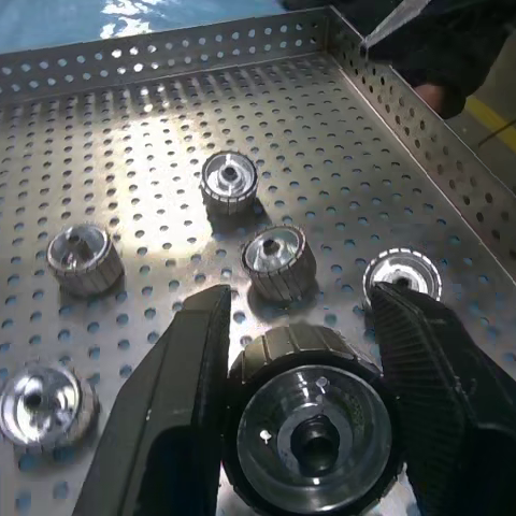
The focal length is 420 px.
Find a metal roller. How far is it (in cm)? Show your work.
Position in the image: (277, 258)
Edges: (263, 230), (297, 298)
Size in the image = sqrt((297 - 263)**2 + (298 - 230)**2) = 76 px
Real size ~ 4.1 cm
Depth = focal length * real size / size in the image = 420 * 4.1 / 76 = 22.7 cm
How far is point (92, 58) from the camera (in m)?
0.364
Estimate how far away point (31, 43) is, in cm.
42.0
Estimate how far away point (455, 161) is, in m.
0.259
